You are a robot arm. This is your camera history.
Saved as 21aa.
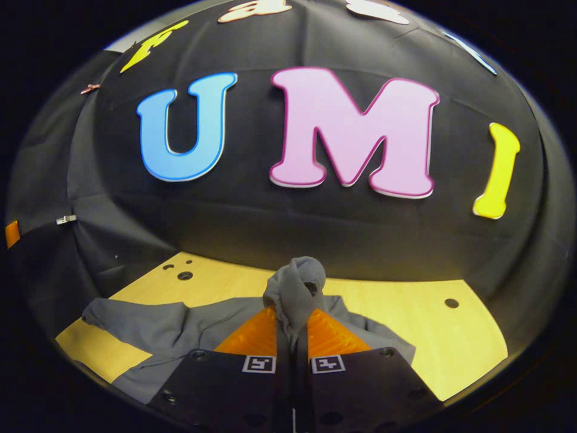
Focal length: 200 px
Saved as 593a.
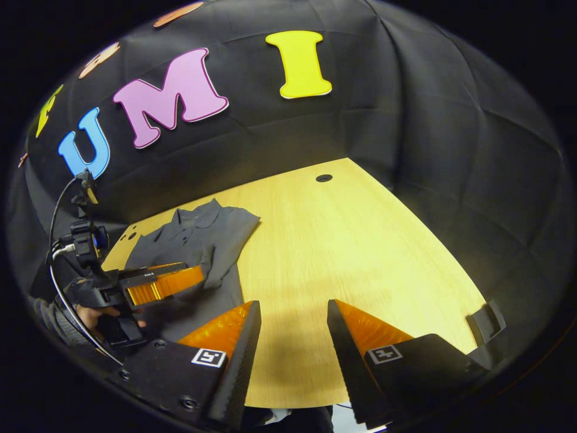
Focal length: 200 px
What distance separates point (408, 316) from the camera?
About 7.7 in.

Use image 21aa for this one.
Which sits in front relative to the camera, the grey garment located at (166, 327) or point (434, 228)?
The grey garment located at (166, 327).

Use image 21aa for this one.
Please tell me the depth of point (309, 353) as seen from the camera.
About 2.7 in.

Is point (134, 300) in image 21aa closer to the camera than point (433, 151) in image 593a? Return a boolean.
True

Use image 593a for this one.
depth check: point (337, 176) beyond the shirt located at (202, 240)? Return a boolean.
True

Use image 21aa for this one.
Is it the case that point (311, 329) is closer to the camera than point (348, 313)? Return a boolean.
True

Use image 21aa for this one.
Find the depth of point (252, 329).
About 3.7 in.

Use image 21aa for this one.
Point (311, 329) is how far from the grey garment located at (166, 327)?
About 16.0 in.

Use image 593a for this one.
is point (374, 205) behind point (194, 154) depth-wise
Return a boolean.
False

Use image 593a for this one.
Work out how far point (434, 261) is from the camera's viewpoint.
About 9.8 in.

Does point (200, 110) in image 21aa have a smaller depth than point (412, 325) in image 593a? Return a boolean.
False

